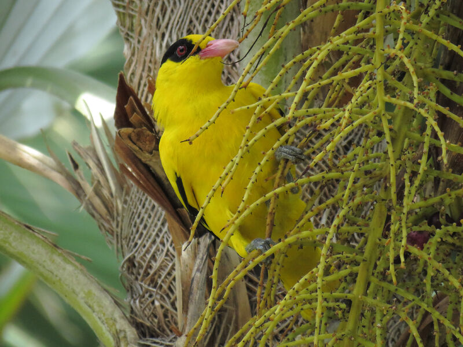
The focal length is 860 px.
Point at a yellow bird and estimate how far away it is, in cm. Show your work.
Pixel: (219, 147)
Opposite edges: (170, 47), (288, 288)
Span in pixels = sqrt((288 - 170)^2 + (288 - 47)^2) = 268 px
Actual span ≈ 18.5 cm
Distance = focal length * actual span / span in pixels = 860 * 18.5 / 268 = 59.4 cm
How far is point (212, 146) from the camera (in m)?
0.577
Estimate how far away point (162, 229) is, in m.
0.697
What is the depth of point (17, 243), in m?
0.685
